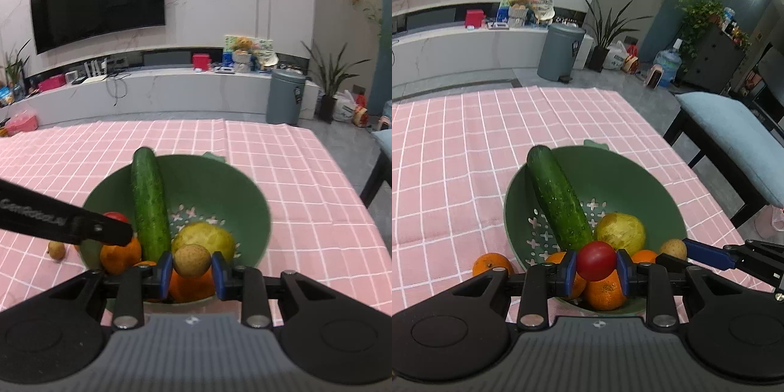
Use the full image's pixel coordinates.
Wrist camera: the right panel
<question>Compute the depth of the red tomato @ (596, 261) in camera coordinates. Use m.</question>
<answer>0.136</answer>
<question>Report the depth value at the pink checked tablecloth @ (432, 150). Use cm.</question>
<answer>28.9</answer>
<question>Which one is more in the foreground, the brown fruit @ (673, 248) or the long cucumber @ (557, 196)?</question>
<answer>brown fruit</answer>
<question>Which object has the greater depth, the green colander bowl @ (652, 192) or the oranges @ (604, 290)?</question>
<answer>green colander bowl</answer>
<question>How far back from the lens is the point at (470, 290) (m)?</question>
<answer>0.078</answer>
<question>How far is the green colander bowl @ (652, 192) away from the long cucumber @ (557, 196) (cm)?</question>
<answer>13.0</answer>
